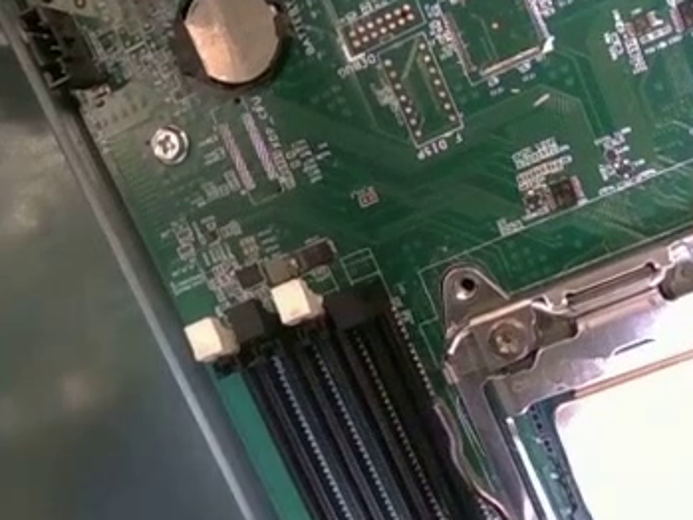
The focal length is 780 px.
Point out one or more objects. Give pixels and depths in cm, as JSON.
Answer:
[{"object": "board", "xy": [624, 151], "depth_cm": 15.2}, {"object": "socket", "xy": [582, 342], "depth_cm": 15.3}]

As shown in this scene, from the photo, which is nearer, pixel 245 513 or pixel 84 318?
pixel 84 318

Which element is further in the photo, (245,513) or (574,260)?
(245,513)

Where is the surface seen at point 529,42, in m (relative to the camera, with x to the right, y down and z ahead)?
(0.036, -0.043, 0.153)

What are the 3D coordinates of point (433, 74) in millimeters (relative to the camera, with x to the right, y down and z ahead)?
(18, -37, 159)

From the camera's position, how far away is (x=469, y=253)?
16.4 cm

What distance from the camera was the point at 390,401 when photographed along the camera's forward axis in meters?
0.173

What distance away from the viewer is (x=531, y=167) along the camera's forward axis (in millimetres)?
157

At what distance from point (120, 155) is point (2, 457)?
0.076 meters

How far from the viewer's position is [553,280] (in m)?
0.160

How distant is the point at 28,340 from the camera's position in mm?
143

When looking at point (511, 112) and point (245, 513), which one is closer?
point (511, 112)

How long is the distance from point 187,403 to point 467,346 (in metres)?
0.064

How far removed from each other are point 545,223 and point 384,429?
0.057 metres

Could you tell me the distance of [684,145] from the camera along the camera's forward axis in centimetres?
14.9

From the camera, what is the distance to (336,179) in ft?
0.552

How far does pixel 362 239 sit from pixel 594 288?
0.164 feet

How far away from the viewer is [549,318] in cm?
15.7
